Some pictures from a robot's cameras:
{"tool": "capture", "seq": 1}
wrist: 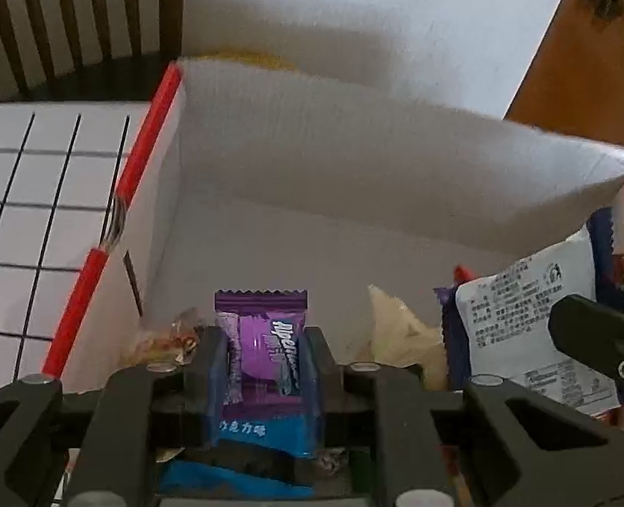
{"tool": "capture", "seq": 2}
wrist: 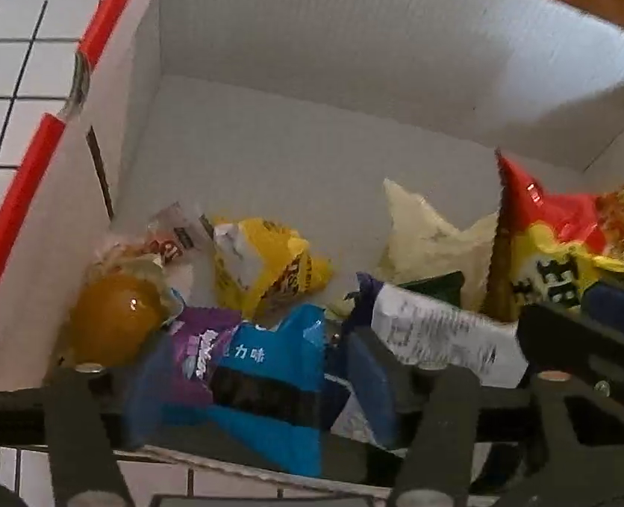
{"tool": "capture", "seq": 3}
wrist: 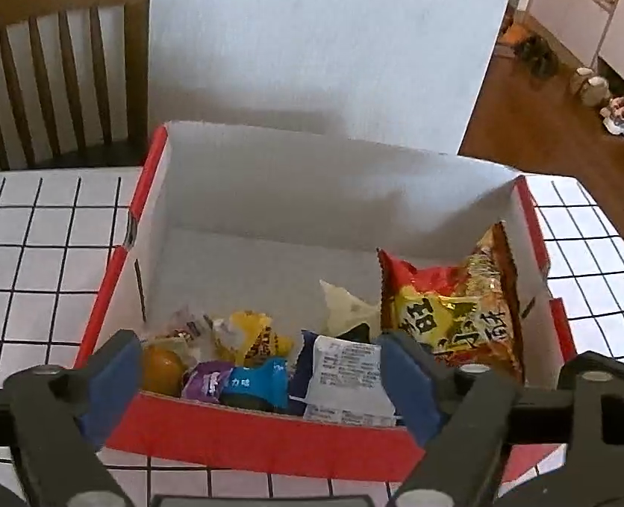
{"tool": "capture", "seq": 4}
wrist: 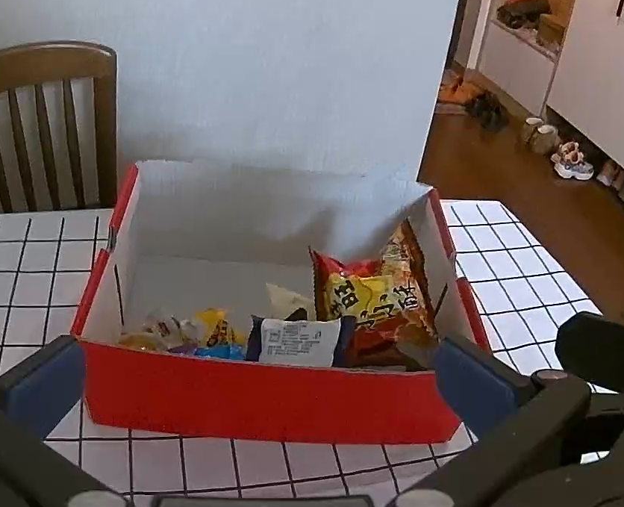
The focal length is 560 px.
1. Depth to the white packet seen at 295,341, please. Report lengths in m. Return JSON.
{"value_m": 0.395}
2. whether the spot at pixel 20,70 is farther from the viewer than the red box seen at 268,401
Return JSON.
{"value": true}
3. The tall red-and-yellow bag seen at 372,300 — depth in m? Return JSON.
{"value_m": 0.393}
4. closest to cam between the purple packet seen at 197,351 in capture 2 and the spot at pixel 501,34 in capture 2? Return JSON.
{"value": "purple packet seen at 197,351 in capture 2"}
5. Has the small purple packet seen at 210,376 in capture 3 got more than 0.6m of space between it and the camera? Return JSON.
{"value": false}
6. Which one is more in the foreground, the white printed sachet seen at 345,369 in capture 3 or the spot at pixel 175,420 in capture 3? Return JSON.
{"value": "spot at pixel 175,420 in capture 3"}
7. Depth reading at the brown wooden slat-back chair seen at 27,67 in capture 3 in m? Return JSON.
{"value_m": 0.831}
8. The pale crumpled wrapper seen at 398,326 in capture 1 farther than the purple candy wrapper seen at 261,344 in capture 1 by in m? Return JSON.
{"value_m": 0.130}
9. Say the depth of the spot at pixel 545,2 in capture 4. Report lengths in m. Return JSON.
{"value_m": 2.616}
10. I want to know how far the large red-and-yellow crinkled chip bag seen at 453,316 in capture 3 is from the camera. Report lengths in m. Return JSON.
{"value_m": 0.312}
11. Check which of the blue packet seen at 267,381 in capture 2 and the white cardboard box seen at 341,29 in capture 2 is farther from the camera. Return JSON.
{"value": "white cardboard box"}
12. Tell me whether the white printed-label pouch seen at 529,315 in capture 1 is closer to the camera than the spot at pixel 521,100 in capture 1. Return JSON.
{"value": true}
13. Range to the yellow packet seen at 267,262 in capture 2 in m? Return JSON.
{"value_m": 0.224}
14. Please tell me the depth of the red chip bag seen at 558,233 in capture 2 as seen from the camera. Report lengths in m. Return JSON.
{"value_m": 0.186}
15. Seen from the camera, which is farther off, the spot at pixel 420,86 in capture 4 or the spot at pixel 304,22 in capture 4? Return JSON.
{"value": "spot at pixel 420,86 in capture 4"}
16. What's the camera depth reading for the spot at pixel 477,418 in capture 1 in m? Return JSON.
{"value_m": 0.088}
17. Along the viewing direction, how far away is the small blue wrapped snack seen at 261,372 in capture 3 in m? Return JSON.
{"value_m": 0.335}
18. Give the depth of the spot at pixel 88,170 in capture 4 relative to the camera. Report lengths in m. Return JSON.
{"value_m": 1.076}
